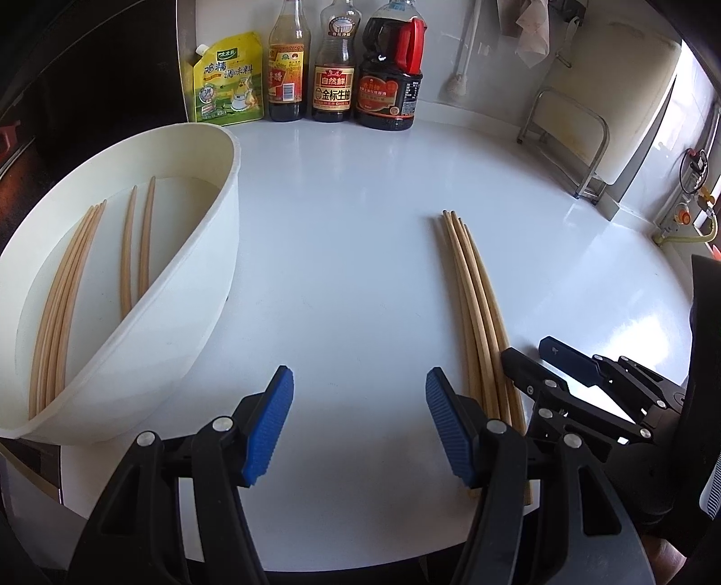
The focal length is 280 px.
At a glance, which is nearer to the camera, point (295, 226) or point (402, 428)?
point (402, 428)

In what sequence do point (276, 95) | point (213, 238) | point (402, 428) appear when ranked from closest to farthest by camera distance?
point (213, 238)
point (402, 428)
point (276, 95)

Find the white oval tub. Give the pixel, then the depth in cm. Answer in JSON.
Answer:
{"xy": [216, 288], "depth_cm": 13.2}

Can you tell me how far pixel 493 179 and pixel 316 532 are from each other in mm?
414

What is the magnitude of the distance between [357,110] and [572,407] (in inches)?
18.04

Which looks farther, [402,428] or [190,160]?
[190,160]

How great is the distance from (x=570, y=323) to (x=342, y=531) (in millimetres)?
238

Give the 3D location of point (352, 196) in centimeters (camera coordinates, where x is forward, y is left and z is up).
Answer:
(25.2, 0.7, 10.1)

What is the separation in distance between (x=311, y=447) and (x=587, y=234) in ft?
1.413

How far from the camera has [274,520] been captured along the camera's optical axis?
0.334 ft

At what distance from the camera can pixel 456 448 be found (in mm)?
77

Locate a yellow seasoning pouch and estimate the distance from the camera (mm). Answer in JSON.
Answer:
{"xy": [228, 86], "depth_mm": 312}

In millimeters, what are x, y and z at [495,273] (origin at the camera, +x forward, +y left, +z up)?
(215, -116, 24)

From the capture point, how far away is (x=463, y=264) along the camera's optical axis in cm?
20.2

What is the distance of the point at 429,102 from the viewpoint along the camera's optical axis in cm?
41.1

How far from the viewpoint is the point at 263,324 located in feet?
0.544

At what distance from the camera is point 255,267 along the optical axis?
191 mm

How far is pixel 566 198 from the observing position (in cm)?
34.6

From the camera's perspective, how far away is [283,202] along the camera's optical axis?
23.7cm
